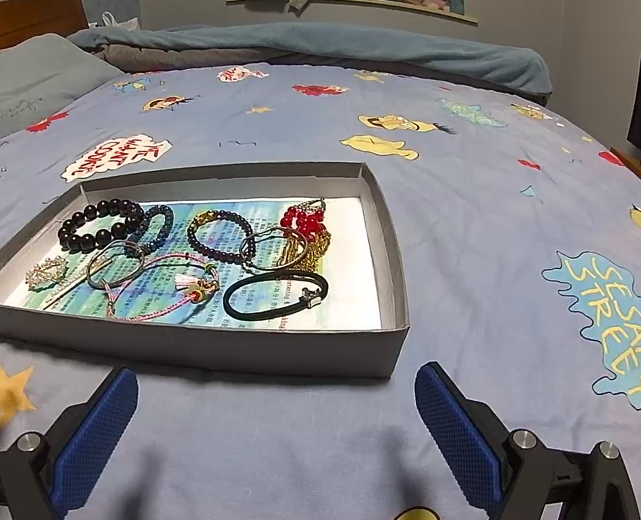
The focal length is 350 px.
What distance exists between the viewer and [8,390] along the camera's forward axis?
136mm

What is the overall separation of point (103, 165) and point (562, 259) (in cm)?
53.2

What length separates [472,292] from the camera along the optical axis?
0.708 feet

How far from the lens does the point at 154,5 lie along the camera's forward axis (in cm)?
173.3

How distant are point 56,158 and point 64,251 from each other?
0.30 metres

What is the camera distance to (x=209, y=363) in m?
0.16

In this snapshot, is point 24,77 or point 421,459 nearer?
point 421,459

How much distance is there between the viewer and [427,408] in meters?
0.10

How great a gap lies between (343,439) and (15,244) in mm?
295

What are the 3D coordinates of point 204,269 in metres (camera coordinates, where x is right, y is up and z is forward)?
(-0.079, -0.006, 0.228)

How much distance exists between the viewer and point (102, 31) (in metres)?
0.98

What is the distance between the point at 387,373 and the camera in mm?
158

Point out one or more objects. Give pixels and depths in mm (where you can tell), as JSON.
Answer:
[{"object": "blue cartoon bedspread", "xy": [475, 242], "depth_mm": 261}, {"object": "folded blanket", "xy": [334, 45], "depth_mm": 999}, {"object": "black hair tie", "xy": [277, 296]}, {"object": "shallow grey box", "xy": [277, 349], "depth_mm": 146}, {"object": "black bead bracelet", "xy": [97, 231]}, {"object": "pink cord bracelet", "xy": [165, 293]}]

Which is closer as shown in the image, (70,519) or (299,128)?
(70,519)

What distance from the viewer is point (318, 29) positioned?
99.6cm

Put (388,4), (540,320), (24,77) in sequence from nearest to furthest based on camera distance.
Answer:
(540,320) → (24,77) → (388,4)

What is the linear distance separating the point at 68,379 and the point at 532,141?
725 millimetres

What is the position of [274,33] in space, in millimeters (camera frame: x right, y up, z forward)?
(-130, 770, 987)
